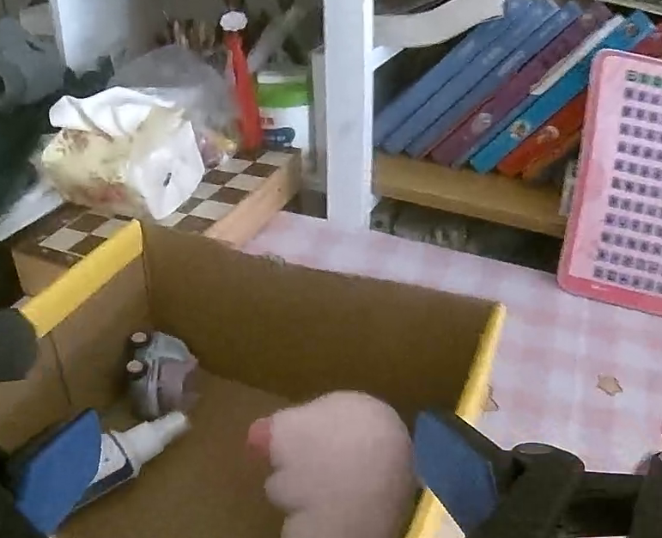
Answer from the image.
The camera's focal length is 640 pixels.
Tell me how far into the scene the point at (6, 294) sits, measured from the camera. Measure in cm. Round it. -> The camera is 52 cm from the point at (6, 294).
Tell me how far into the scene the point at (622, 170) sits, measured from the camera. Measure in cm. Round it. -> The camera is 52 cm from the point at (622, 170).
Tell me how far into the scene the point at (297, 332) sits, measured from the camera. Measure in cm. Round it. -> The camera is 40 cm from the point at (297, 332).
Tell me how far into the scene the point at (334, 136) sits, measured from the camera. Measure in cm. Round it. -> The camera is 60 cm from the point at (334, 136).
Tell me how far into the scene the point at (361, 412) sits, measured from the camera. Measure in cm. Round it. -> The camera is 32 cm from the point at (361, 412).
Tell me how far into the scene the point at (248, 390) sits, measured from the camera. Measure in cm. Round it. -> The camera is 44 cm from the point at (248, 390).
